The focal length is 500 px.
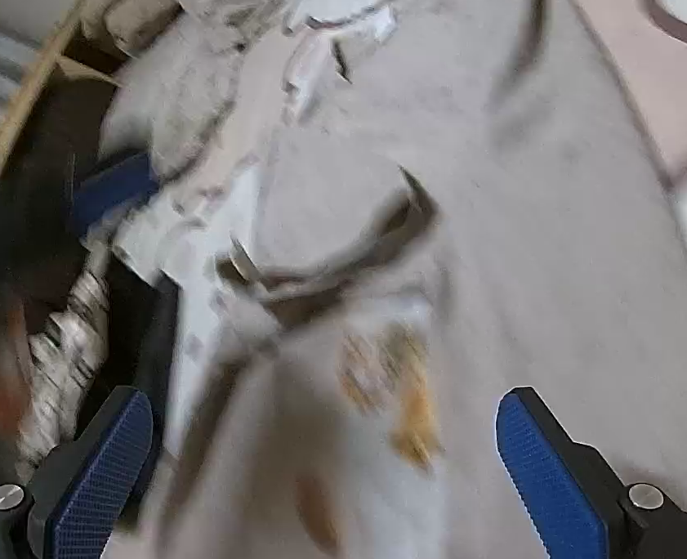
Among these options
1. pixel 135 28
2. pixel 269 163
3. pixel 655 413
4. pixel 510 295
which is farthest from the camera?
pixel 135 28

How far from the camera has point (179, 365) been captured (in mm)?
481

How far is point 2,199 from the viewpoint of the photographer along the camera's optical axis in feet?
0.519

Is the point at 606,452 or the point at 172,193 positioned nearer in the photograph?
the point at 606,452

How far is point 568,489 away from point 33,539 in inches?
3.53

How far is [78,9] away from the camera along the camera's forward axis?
96.5 centimetres

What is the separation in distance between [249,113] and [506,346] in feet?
1.576

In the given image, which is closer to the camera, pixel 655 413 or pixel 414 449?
pixel 655 413

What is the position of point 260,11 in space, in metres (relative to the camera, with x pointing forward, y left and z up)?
(0.686, 0.125, 0.408)

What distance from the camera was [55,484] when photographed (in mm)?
72

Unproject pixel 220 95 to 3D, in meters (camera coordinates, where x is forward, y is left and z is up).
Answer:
(0.666, 0.173, 0.260)

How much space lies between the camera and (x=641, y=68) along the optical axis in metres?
0.181

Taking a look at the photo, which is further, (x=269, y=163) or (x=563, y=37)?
(x=269, y=163)

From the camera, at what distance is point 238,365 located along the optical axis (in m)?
0.379

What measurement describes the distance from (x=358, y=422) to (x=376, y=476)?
1.34 inches

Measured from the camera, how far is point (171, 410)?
0.461m

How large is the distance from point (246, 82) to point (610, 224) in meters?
0.586

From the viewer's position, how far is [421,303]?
0.820 ft

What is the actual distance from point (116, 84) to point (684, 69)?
1.104 m

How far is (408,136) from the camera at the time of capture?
0.309 meters

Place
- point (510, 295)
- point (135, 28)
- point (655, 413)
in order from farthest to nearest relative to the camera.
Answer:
point (135, 28), point (510, 295), point (655, 413)

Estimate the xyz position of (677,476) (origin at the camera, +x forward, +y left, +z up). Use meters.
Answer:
(0.124, -0.105, -0.063)

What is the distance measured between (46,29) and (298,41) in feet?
3.753
